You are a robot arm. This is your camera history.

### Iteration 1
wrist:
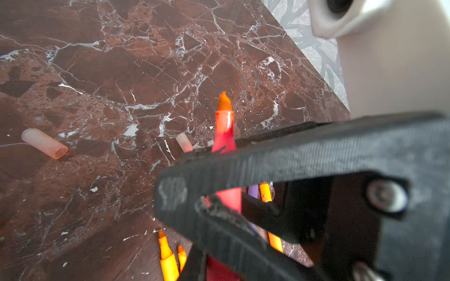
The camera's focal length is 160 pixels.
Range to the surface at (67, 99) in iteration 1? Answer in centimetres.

It's roughly 20 cm from the lens.


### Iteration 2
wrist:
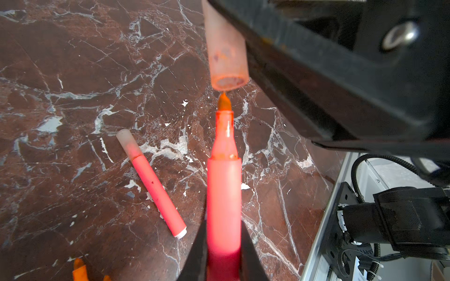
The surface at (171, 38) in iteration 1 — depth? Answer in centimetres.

Around 32 cm.

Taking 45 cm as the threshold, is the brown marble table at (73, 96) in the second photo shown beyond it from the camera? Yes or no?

No.


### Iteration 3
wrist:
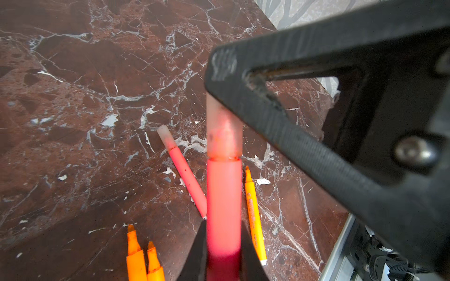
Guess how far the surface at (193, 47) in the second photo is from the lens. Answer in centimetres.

33 cm from the camera.

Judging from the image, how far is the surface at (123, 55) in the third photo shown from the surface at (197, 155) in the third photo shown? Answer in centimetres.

Roughly 20 cm.

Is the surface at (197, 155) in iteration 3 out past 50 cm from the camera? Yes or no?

No.

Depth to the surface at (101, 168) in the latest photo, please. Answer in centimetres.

Approximately 19 cm.

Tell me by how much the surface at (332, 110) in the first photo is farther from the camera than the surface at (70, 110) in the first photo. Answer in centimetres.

Just about 26 cm.

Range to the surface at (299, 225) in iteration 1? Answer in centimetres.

Approximately 9 cm.

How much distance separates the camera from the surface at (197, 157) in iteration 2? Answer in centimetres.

It's roughly 23 cm from the lens.

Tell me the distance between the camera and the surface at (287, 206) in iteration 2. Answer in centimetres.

28 cm, roughly.

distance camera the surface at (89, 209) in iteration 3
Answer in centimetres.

It's roughly 17 cm from the lens.

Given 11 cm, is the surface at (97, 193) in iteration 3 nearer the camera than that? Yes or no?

No.

